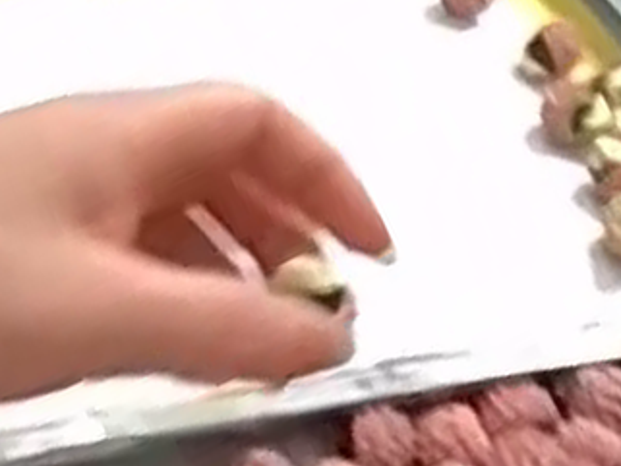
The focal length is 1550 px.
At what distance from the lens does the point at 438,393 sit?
0.41m

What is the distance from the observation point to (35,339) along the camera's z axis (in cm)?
30.0

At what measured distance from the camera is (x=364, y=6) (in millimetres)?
572

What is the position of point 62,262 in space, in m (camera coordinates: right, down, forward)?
(-0.047, 0.006, 0.293)

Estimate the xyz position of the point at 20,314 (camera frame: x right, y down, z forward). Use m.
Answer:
(-0.056, 0.016, 0.294)

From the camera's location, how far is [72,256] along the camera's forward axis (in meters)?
0.29

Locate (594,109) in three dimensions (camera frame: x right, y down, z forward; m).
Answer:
(0.091, -0.040, 0.511)

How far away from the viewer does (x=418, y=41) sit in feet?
1.85

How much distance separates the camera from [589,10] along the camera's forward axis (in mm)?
574

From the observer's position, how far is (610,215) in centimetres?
47.4

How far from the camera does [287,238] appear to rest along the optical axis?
0.36m

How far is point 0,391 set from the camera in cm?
30.5
